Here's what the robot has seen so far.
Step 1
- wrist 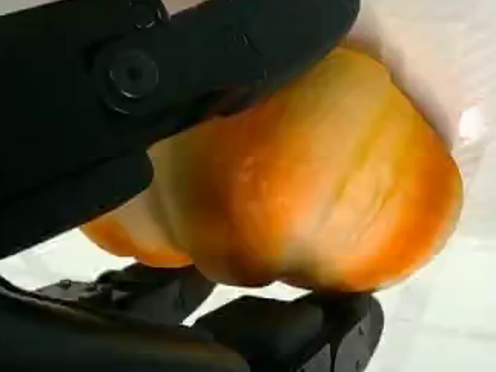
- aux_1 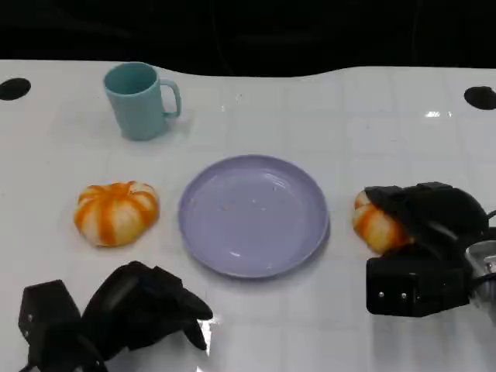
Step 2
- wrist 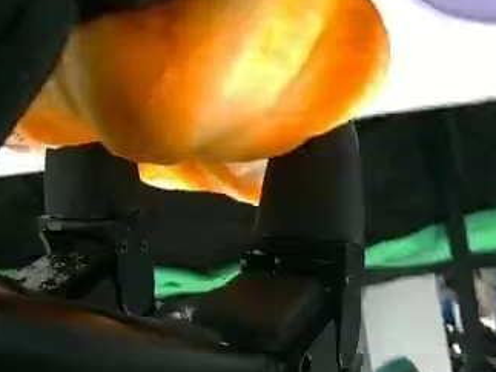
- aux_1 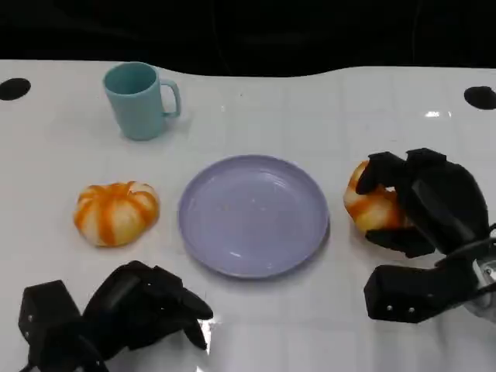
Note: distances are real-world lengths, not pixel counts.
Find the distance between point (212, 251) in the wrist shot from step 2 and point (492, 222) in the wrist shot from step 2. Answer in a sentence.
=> Point (212, 251) in the wrist shot from step 2 and point (492, 222) in the wrist shot from step 2 sit about 37.5 centimeters from each other.
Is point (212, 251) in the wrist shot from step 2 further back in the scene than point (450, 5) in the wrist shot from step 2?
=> Yep.
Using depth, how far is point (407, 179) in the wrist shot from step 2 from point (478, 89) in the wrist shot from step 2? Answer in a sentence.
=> Taking depth into account, point (407, 179) in the wrist shot from step 2 and point (478, 89) in the wrist shot from step 2 are 32.3 centimeters apart.
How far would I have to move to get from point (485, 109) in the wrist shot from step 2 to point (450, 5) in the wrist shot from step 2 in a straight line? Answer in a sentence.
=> As the crow flies, point (485, 109) in the wrist shot from step 2 to point (450, 5) in the wrist shot from step 2 is 53.7 centimeters.
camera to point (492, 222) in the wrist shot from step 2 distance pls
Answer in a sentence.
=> The distance between the lens and point (492, 222) in the wrist shot from step 2 is 77.0 centimeters.
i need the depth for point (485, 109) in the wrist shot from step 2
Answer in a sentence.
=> In camera coordinates, point (485, 109) in the wrist shot from step 2 has a depth of 71.2 centimeters.
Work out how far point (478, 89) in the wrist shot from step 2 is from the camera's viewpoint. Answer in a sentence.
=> Point (478, 89) in the wrist shot from step 2 is at a depth of 41.8 centimeters.
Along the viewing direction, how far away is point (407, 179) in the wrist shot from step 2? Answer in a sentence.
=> The z-distance from the camera to point (407, 179) in the wrist shot from step 2 is 73.4 centimeters.
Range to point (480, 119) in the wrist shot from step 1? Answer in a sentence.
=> As far as I can tell, point (480, 119) in the wrist shot from step 1 is 14.2 centimeters from the camera.
